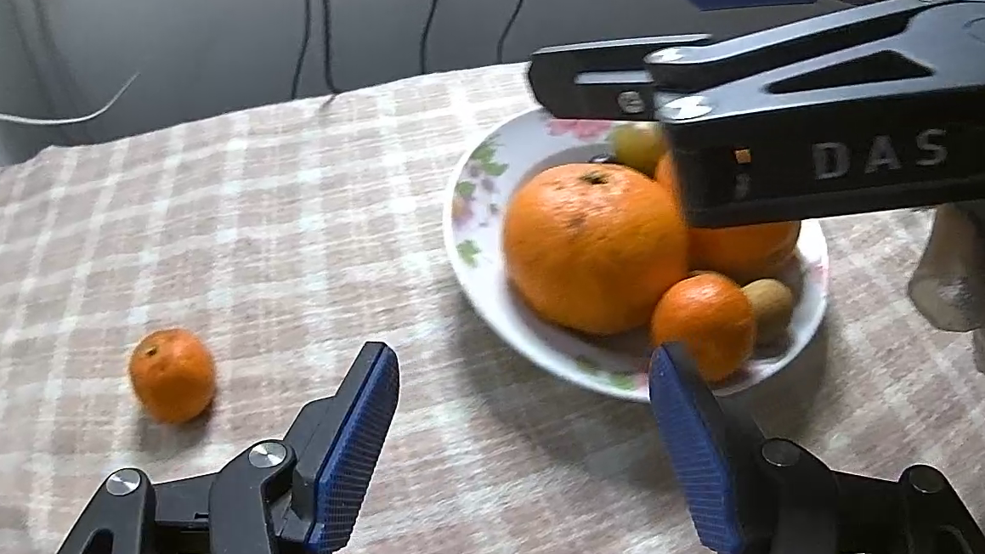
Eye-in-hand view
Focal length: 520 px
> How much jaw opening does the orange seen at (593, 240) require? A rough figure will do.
around 69 mm
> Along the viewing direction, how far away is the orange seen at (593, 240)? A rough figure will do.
around 177 mm
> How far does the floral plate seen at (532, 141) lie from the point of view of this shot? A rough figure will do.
around 269 mm
